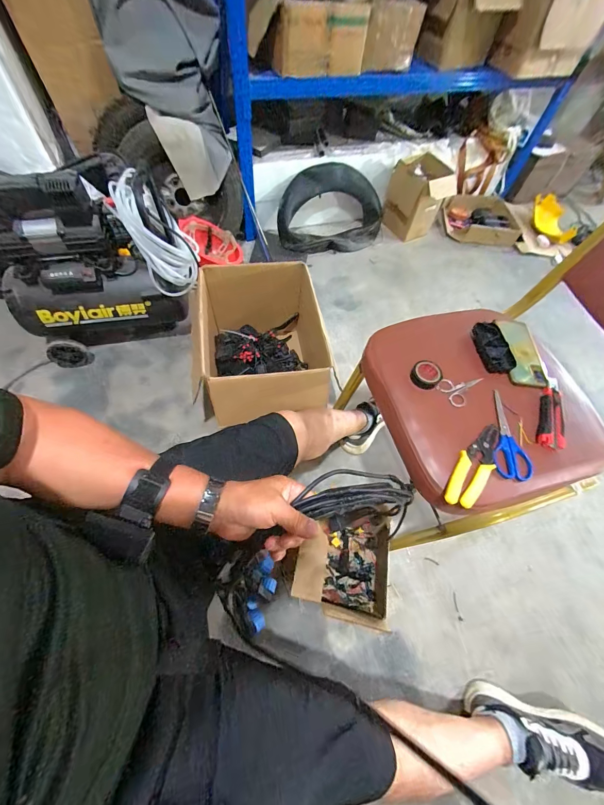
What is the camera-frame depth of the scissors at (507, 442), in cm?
52.5
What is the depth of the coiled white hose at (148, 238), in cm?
85.9
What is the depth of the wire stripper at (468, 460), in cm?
49.3
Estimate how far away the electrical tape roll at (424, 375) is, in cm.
56.3
